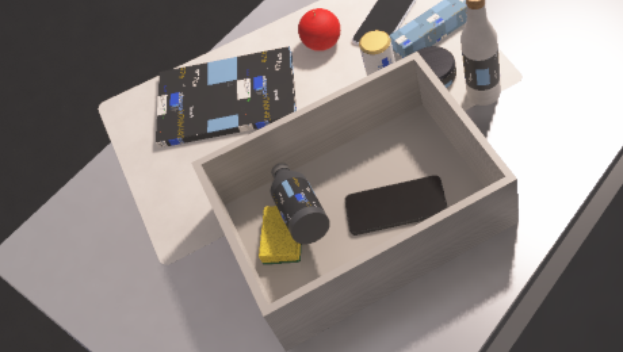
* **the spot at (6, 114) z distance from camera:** 2.72 m
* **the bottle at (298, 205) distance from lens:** 1.23 m
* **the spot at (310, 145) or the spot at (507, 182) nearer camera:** The spot at (507, 182)
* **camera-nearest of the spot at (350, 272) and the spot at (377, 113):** The spot at (350, 272)
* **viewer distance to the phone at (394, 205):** 1.30 m
